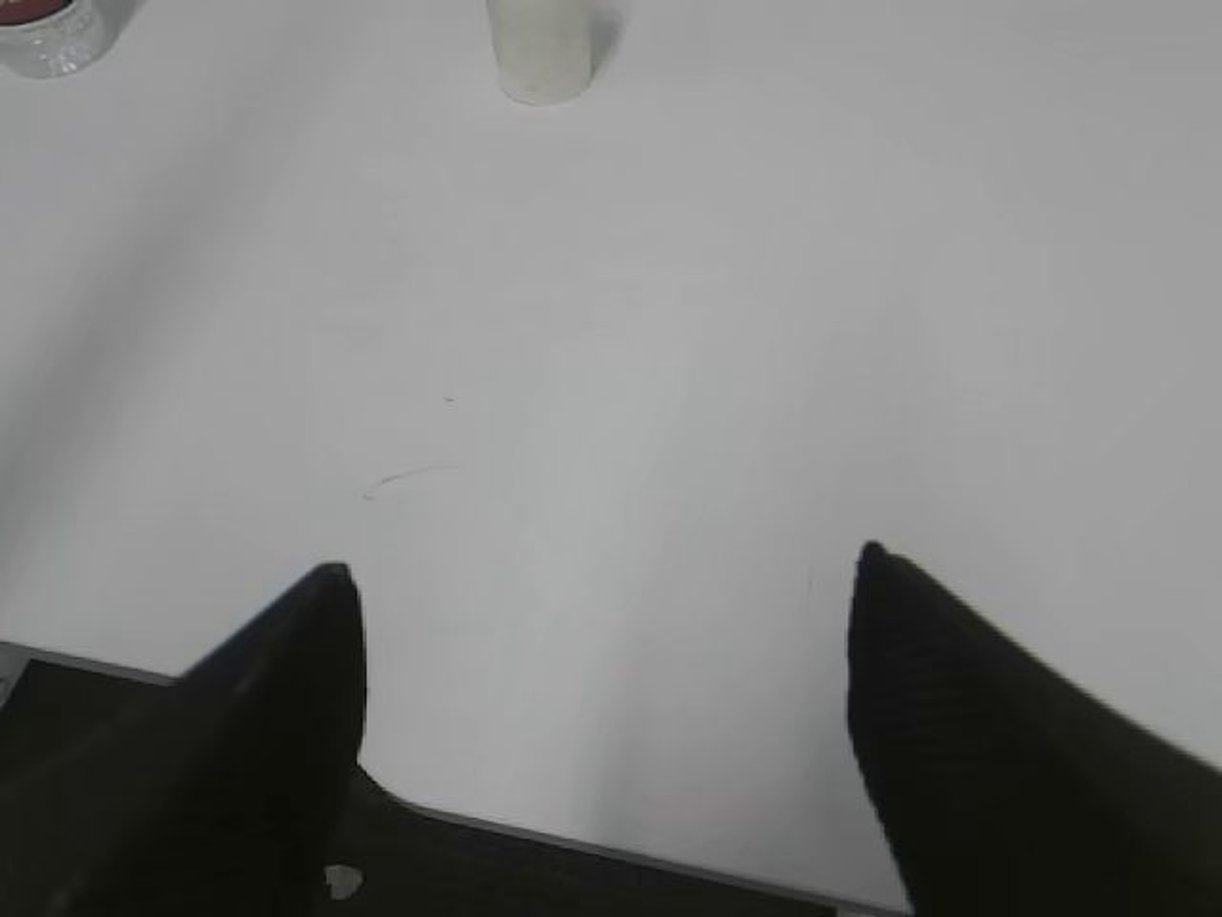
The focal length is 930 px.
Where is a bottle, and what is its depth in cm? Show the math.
Location: (541, 37)
Endpoints: (495, 52), (590, 52)
Size in the image = 590 − 495 = 95 px
True size ≈ 5.2 cm
Depth = focal length × true size ÷ size in the image = 930 × 5.2 ÷ 95 = 50.9 cm
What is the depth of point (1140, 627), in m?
0.348
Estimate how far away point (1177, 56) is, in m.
0.544
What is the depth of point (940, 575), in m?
0.362
